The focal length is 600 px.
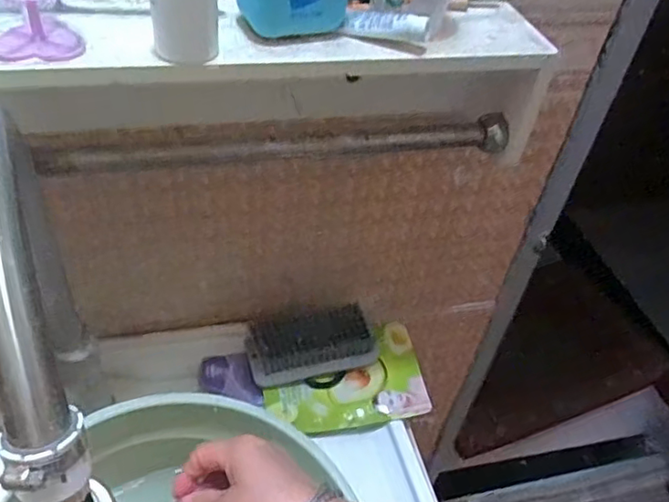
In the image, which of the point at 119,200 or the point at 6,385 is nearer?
the point at 6,385

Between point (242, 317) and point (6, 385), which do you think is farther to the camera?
point (242, 317)

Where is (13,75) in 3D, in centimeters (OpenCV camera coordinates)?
(-17.6, -9.6, 32.9)

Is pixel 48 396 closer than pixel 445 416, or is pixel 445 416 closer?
pixel 48 396

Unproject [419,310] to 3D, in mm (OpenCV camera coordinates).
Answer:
(102, 72, 732)

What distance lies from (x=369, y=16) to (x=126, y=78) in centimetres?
15.8

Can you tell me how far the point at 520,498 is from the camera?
1.342 meters

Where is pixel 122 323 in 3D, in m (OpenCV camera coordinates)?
(-0.223, 0.076, 0.630)

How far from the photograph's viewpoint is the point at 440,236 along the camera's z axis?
2.149ft

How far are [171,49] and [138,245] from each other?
25.4 cm

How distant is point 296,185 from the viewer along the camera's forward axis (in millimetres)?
558

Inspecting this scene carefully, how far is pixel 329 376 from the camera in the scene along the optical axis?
24.71 inches

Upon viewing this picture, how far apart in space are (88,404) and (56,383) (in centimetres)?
38.1

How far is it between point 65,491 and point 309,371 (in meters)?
0.393

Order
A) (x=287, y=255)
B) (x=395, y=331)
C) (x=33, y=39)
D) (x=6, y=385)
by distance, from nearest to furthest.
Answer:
(x=6, y=385) → (x=33, y=39) → (x=287, y=255) → (x=395, y=331)

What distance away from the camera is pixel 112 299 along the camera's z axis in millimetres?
601

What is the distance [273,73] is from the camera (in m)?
0.372

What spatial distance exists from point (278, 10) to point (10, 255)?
8.54 inches

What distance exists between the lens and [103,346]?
64.8 centimetres

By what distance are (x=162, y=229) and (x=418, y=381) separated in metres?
0.307

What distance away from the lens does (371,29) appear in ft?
1.263

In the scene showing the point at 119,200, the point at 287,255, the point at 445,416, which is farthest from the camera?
the point at 445,416

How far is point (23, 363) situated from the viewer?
8.89 inches
